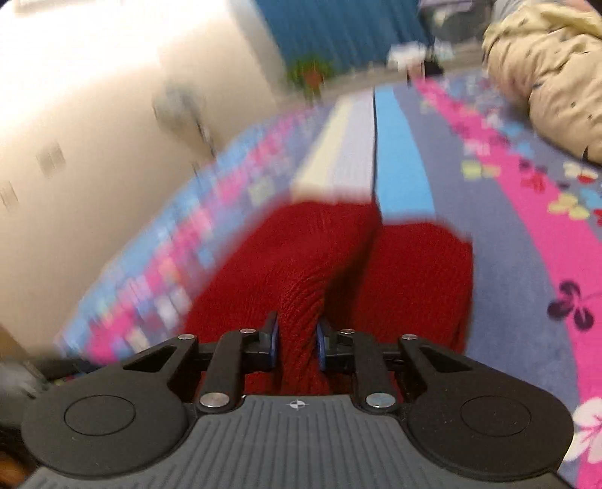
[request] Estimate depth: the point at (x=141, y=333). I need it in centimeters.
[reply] approx. 44.1 cm
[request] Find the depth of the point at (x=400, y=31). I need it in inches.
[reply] approx. 70.2 in
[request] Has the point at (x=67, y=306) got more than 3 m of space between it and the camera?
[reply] no
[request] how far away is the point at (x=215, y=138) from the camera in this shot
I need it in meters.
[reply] approx. 2.180 m
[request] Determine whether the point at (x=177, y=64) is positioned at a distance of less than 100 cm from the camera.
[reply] no
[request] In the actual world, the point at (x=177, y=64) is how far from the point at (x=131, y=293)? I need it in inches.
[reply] approx. 87.8 in
